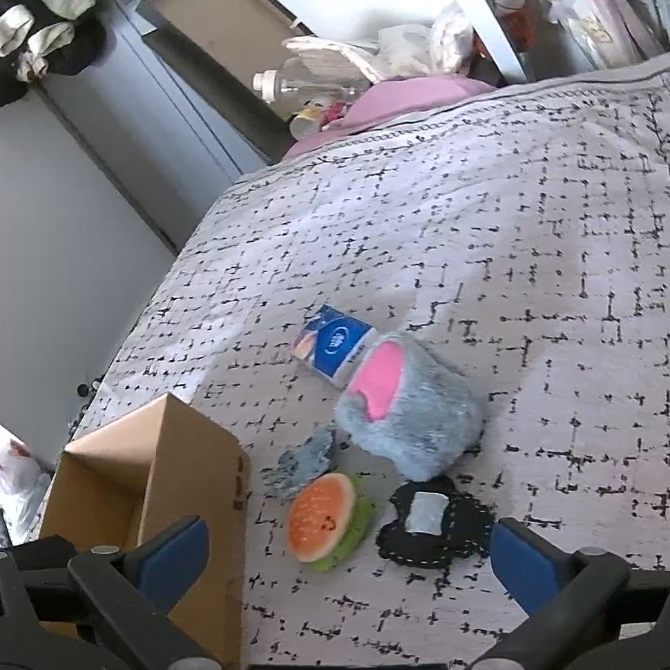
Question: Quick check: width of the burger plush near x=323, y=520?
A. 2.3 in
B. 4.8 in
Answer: A

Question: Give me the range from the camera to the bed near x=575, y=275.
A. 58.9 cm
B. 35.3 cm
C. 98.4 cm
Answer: B

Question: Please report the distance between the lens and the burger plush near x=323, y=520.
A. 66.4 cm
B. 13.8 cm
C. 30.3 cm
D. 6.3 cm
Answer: C

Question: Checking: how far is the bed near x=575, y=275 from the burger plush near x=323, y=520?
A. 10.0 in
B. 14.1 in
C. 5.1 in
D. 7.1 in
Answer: A

